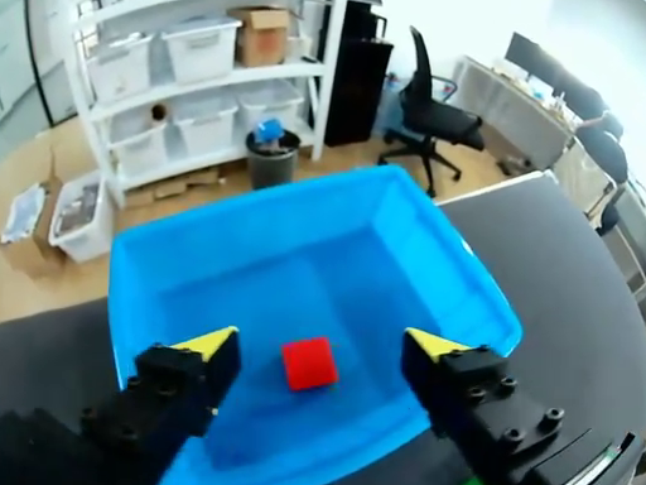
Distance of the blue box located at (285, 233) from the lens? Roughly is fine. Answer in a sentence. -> Relative to the camera, the blue box located at (285, 233) sits at a depth of 21 cm.
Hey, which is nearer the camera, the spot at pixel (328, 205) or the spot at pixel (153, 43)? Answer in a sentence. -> Comparing how far the spot at pixel (328, 205) and the spot at pixel (153, 43) are from the camera, the nearer is the spot at pixel (328, 205).
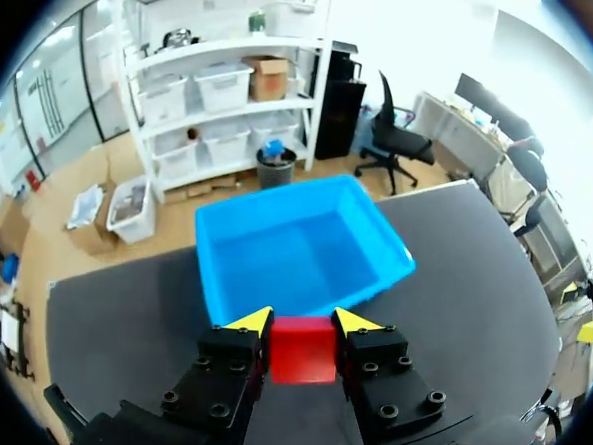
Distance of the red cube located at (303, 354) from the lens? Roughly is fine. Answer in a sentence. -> Relative to the camera, the red cube located at (303, 354) sits at a depth of 9 cm.
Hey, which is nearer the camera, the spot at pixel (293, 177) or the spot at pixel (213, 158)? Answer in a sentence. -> Comparing how far the spot at pixel (293, 177) and the spot at pixel (213, 158) are from the camera, the nearer is the spot at pixel (213, 158).
